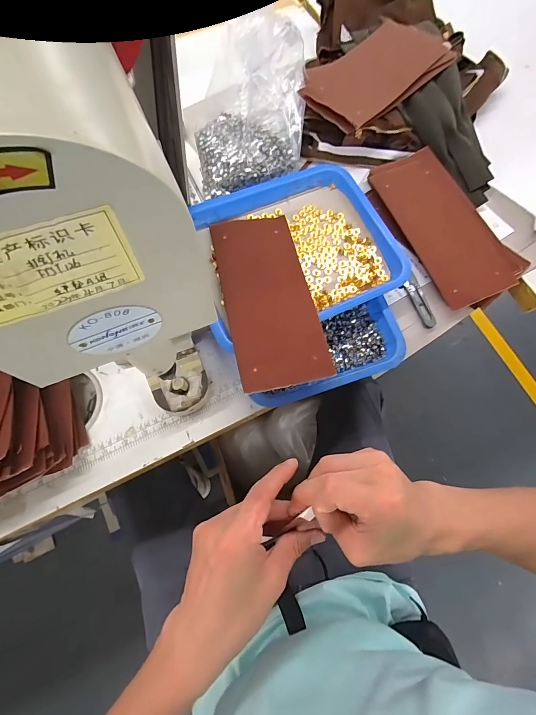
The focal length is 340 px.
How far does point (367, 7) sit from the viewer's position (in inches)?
25.70

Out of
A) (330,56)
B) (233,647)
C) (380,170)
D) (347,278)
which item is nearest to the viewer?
(233,647)

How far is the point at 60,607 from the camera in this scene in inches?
61.26

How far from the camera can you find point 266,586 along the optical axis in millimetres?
265

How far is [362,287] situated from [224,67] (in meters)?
0.337

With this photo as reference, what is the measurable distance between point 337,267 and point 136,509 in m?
0.500

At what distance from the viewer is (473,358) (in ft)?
4.086

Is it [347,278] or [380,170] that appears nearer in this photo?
[347,278]

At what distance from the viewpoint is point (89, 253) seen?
0.467 ft

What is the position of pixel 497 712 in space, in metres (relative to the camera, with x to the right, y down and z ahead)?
(0.150, 0.232, 0.223)

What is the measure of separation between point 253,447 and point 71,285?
0.811 m

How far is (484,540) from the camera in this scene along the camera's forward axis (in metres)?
0.282

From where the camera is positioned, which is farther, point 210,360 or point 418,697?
point 210,360

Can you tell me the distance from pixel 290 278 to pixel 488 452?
1.165 m

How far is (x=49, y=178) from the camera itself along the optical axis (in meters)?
0.108

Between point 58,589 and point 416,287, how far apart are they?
1988 mm

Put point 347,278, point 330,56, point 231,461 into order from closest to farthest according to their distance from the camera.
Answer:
point 347,278
point 330,56
point 231,461

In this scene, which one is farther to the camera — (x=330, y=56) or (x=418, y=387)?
(x=418, y=387)

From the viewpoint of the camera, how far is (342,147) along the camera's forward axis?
56.1cm

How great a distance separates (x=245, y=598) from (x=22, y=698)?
1.941 meters

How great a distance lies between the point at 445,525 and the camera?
282 mm

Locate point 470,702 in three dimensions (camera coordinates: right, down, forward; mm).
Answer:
(139, 237, 234)

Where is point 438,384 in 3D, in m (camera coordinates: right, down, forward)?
(0.655, 0.105, 1.306)
